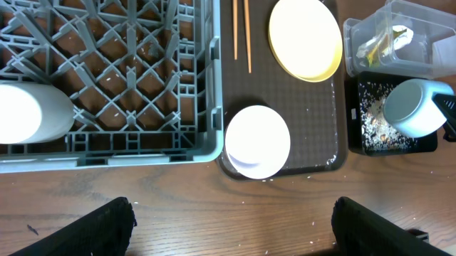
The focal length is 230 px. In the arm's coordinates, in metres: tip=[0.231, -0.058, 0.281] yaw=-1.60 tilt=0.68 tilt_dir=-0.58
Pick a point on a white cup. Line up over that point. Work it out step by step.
White cup: pixel (37, 121)
Where the gripper would land: (156, 167)
Gap right in the image ≈ -0.127 m
Gap up in the image ≈ 0.053 m
Image right, in the arm's axes = (cos(yaw), sin(yaw)) = (cos(-1.60), sin(-1.60)) = (-0.029, -1.000)
Image up, in the arm's axes = (-sin(yaw), cos(yaw)) = (1.000, -0.029)
Move = gap right × image right + gap up × image up = -0.127 × (-0.029, -1.000) + 0.053 × (1.000, -0.029) = (0.057, 0.125) m
Target = tip + move = (0.231, -0.058) + (0.057, 0.125) = (0.288, 0.067) m
Distance to move = √(0.057² + 0.125²) = 0.137 m
Already lined up (within 0.02 m)? 0.137 ≥ 0.02, so no
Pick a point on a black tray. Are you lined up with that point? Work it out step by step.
Black tray: pixel (308, 102)
Where the gripper would land: (156, 167)
Gap right in the image ≈ 0.294 m
Gap up in the image ≈ 0.130 m
Image right, in the arm's axes = (cos(yaw), sin(yaw)) = (cos(-1.60), sin(-1.60)) = (-0.029, -1.000)
Image up, in the arm's axes = (-sin(yaw), cos(yaw)) = (1.000, -0.029)
Move = gap right × image right + gap up × image up = 0.294 × (-0.029, -1.000) + 0.130 × (1.000, -0.029) = (0.121, -0.298) m
Target = tip + move = (0.231, -0.058) + (0.121, -0.298) = (0.352, -0.356) m
Distance to move = √(0.121² + (-0.298)²) = 0.322 m
Lined up (within 0.02 m)? 0.322 ≥ 0.02, so no
